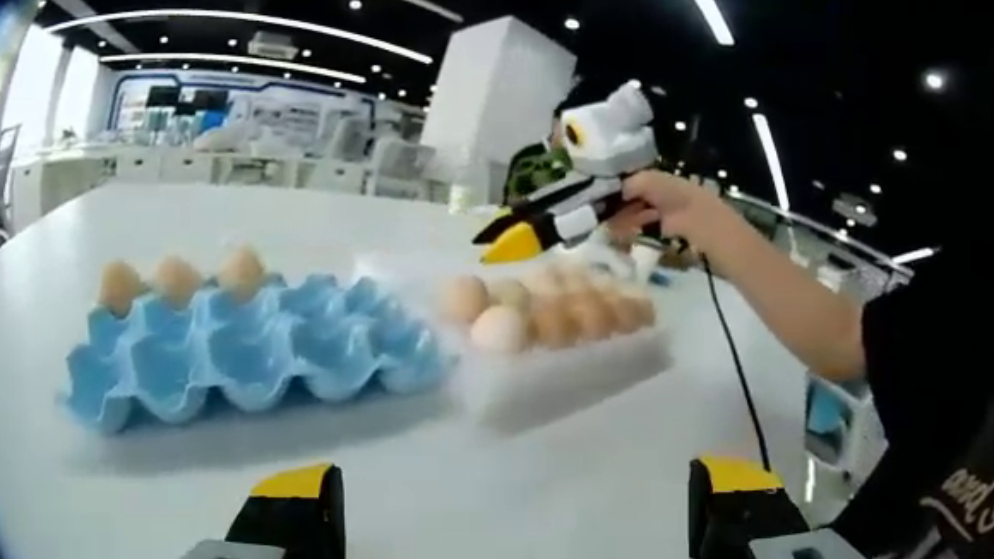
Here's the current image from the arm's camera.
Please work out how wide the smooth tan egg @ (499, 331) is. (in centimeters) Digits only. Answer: 3.6
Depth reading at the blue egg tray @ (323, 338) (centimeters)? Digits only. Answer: 19.2
